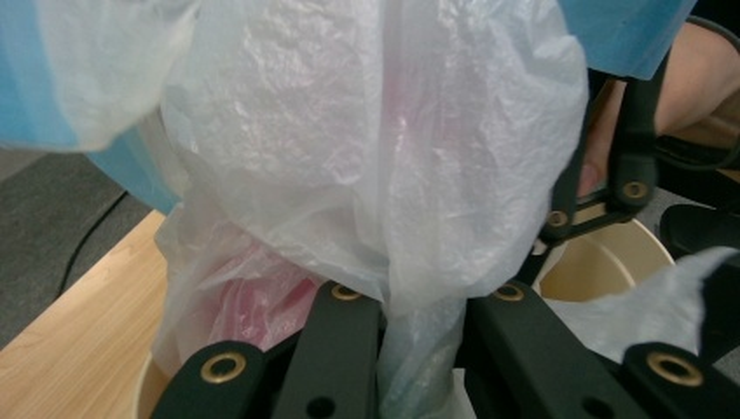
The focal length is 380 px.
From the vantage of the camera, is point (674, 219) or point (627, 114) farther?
point (674, 219)

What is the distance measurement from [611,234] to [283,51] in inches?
7.19

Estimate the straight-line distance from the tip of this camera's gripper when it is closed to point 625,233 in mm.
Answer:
131

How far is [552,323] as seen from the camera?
65 millimetres

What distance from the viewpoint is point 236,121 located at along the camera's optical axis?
72mm

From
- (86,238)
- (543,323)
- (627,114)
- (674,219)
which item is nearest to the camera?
(543,323)

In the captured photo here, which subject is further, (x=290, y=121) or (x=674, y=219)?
(x=674, y=219)

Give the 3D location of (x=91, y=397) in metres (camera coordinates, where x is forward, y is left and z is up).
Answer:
(0.364, 0.270, -0.182)

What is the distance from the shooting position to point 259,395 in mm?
57

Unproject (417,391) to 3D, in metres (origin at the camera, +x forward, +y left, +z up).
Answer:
(0.076, -0.010, -0.037)

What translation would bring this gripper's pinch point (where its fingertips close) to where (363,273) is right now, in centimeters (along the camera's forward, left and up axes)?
(-3.9, 1.1, -0.5)

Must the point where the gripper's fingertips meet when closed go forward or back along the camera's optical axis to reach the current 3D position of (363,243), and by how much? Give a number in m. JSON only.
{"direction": "back", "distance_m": 0.039}

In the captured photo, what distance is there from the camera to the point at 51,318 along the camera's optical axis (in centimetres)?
40.9

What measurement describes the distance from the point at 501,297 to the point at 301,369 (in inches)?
1.56

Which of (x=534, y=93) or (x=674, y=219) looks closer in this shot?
(x=534, y=93)

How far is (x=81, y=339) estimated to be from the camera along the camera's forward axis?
398 millimetres

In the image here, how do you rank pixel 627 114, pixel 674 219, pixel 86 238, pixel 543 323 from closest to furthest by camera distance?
pixel 543 323, pixel 627 114, pixel 674 219, pixel 86 238

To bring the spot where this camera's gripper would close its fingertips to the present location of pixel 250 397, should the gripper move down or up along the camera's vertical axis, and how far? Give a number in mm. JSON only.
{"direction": "down", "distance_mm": 19}

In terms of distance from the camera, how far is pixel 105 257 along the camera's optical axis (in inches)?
18.16

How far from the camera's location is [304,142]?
7.1 centimetres

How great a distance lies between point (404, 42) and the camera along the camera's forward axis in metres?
0.068

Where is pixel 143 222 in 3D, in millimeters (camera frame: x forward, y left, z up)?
(499, 300, -17)

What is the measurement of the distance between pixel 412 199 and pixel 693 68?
0.154m

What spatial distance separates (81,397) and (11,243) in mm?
1181

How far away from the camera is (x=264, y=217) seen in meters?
0.076

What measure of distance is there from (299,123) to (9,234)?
160.8 cm

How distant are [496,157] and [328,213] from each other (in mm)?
33
